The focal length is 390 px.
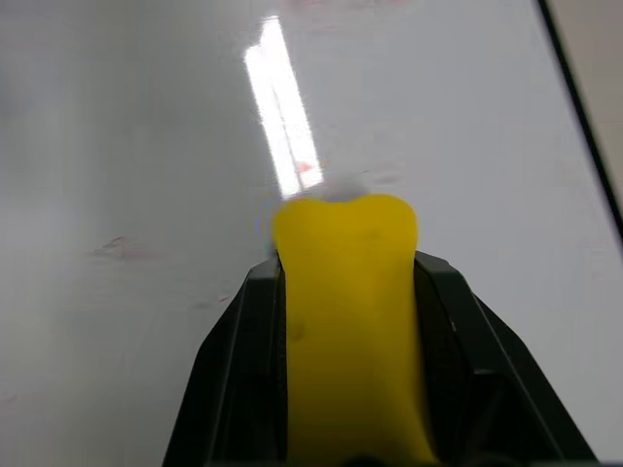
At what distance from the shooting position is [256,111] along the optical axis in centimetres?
11.4

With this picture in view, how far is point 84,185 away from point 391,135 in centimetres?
9.1

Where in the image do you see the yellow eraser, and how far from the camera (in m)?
[348, 321], 0.078 m

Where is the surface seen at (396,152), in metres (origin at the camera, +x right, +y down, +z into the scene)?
(0.028, -0.025, 0.119)

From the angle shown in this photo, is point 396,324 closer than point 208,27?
Yes

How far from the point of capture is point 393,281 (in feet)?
0.27

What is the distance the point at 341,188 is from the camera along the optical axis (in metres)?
0.12

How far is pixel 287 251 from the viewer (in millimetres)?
86

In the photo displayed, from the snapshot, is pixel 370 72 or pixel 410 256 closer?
pixel 410 256

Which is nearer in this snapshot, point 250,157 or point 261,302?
point 261,302

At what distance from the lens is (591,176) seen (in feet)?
0.41

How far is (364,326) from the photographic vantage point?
7.7 cm

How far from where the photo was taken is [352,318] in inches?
3.08

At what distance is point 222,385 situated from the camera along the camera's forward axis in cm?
6.0

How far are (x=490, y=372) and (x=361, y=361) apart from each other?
2.3 cm

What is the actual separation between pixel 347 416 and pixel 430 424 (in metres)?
0.02

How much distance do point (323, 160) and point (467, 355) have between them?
72 millimetres

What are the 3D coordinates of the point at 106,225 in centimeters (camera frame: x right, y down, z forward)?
(-5.6, -0.2, 10.7)
